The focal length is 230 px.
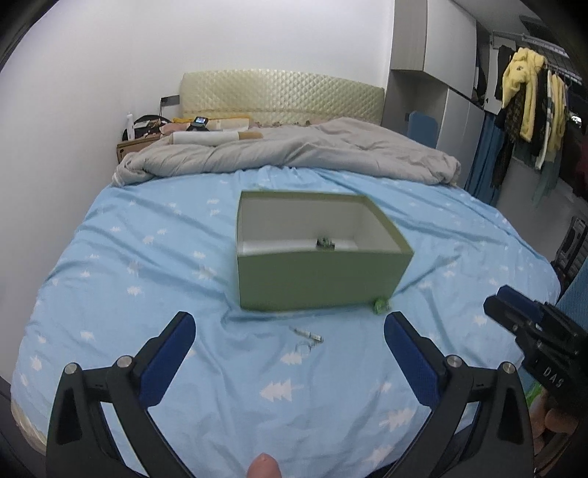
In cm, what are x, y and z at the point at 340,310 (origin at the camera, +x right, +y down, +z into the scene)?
(7.9, 9.6, 32.9)

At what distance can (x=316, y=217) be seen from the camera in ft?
1.425

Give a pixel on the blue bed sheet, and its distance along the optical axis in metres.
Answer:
[147, 280], 0.335 metres

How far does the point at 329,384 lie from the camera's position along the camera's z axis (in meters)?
0.231

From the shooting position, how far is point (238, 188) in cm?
63.6

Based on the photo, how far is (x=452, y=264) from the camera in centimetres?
43.3

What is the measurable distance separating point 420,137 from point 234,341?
198.7cm

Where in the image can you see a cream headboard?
(280, 96)

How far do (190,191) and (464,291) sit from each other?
0.744 m

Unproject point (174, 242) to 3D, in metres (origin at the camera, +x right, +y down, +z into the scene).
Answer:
(-0.233, -0.009, 0.420)

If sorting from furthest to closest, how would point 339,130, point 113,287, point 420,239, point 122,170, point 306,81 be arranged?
point 306,81, point 339,130, point 122,170, point 420,239, point 113,287

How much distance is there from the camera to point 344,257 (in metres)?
0.274

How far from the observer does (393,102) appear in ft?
5.487

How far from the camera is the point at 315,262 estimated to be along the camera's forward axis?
0.271m

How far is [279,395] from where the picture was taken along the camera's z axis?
0.219 meters

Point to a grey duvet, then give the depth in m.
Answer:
(294,151), 0.790 m

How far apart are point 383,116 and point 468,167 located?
1135 mm

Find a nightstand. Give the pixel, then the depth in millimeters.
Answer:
(136, 146), 1210 millimeters

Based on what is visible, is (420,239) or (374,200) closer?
(420,239)

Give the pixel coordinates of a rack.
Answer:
(554,46)

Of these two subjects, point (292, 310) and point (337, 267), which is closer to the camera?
point (337, 267)

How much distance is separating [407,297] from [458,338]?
12.4 centimetres

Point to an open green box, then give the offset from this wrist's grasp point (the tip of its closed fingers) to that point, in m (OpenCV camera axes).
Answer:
(316, 280), offset (0.036, 0.009, 0.158)
